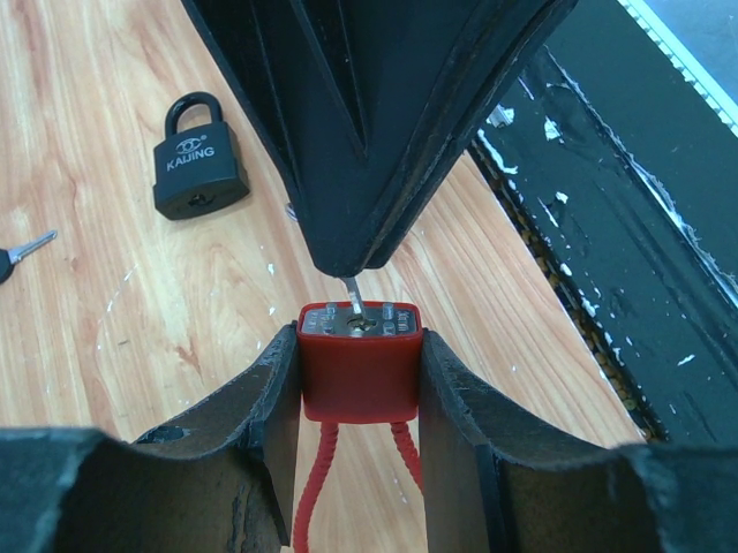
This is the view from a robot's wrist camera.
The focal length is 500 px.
Estimate the distance from the camera to pixel x=640, y=275.
Roughly 259 mm.

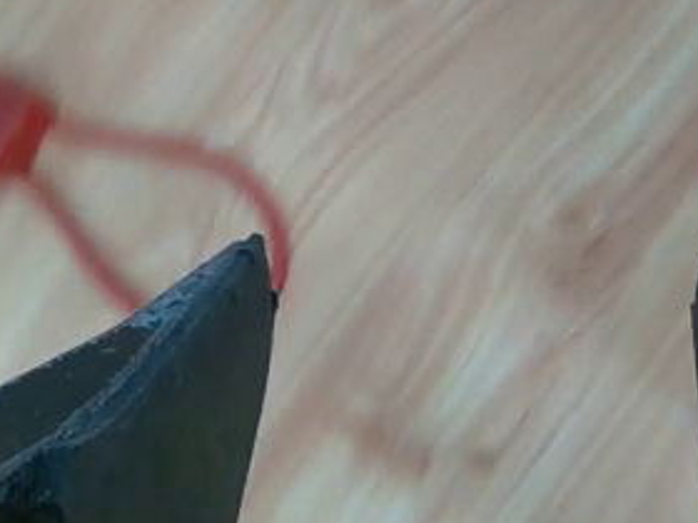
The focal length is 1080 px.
Estimate the distance from the camera to pixel x=621, y=220.
Roughly 318 mm.

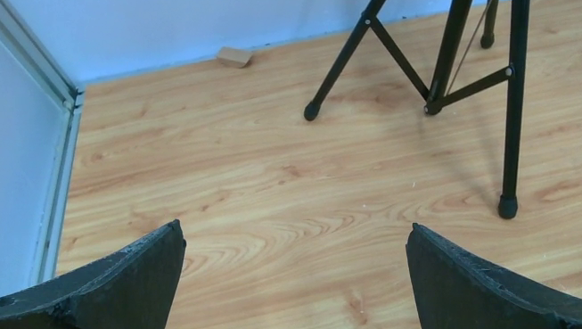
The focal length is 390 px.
Estimate the distance from the camera to pixel x=501, y=308.
Roughly 79 mm.

